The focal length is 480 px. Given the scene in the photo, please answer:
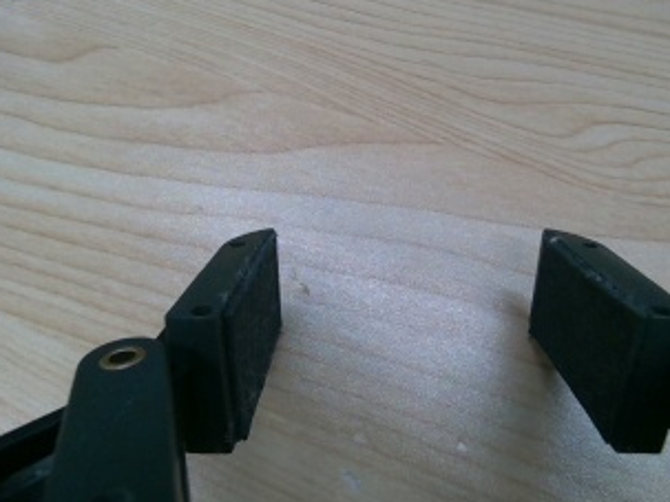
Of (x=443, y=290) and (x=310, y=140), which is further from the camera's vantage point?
(x=310, y=140)

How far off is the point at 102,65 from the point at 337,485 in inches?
5.56

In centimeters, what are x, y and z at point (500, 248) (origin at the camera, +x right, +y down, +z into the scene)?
(4.1, -0.1, 11.6)

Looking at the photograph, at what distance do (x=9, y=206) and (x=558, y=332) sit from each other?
137 millimetres

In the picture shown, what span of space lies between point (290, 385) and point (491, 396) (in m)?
0.043

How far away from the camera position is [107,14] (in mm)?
167

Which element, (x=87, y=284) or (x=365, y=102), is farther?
(x=365, y=102)

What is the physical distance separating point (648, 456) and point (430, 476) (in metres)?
0.042

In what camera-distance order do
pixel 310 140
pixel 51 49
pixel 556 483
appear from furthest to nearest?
pixel 51 49
pixel 310 140
pixel 556 483

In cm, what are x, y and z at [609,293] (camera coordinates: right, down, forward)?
(4.1, 0.6, 6.9)

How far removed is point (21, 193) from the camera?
13.4 centimetres

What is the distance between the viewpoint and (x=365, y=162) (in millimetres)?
131

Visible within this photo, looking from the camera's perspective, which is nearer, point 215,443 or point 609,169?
point 215,443

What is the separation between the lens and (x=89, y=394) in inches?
2.33

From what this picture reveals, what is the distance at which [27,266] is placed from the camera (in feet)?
0.403

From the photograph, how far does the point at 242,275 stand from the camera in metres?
0.077

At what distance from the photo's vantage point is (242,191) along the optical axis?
0.129m

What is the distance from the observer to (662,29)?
150 millimetres

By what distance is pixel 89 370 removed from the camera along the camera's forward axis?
0.208 feet

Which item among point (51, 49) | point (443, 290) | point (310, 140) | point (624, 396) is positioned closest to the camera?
point (624, 396)

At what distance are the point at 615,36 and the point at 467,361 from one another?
4.82 inches

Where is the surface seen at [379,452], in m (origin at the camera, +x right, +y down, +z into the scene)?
(0.009, 0.040, 0.096)

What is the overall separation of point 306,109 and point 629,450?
4.51 inches
